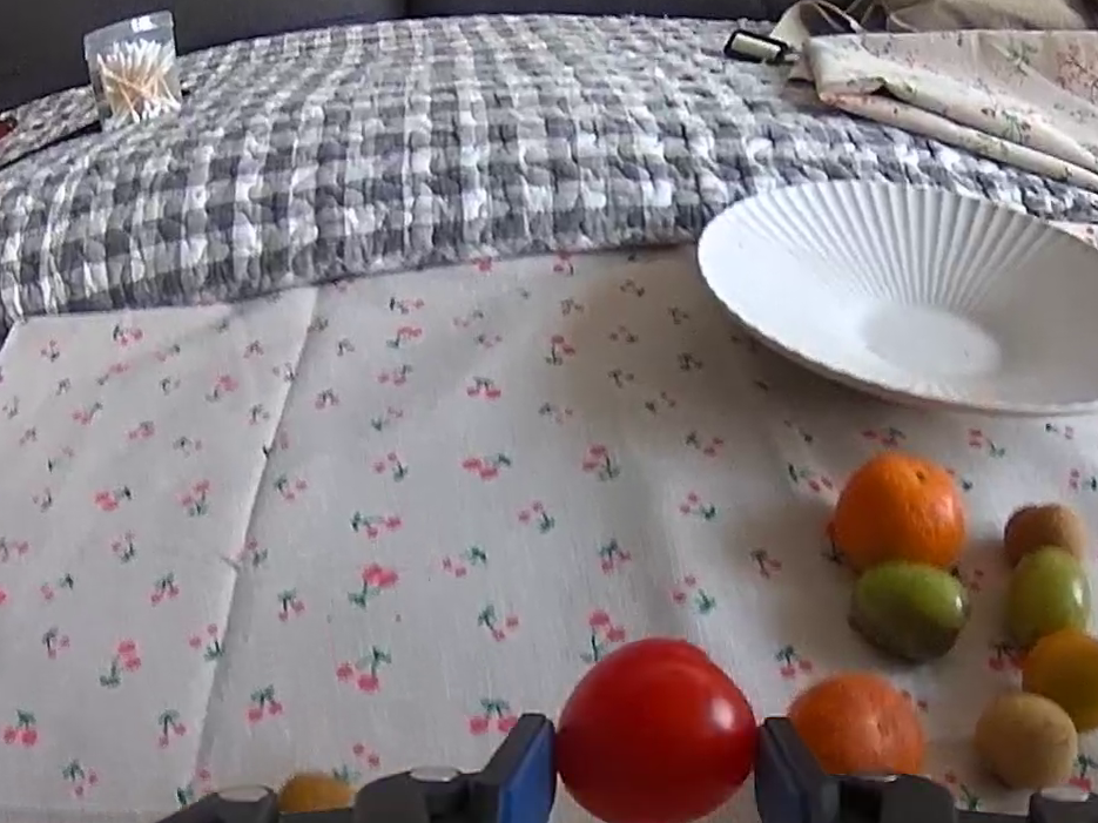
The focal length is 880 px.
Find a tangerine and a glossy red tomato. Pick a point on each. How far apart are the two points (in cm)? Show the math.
Tangerine: pixel (900, 506), depth ≈ 26.2 cm
Glossy red tomato: pixel (658, 734), depth ≈ 14.4 cm
Offset in the image plane ≈ 8.5 cm
Depth offset = 26.2 - 14.4 = 11.8 cm
Total distance = √(offset in the image plane² + depth offset²) = √(8.5² + 11.8²) = 14.5 cm
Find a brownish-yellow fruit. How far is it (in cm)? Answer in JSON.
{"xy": [1036, 527], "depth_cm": 27.4}
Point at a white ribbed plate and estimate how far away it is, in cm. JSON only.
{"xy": [918, 294], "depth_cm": 41.7}
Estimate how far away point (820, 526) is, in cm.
29.7
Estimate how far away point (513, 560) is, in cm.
28.7
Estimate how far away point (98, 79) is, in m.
0.49
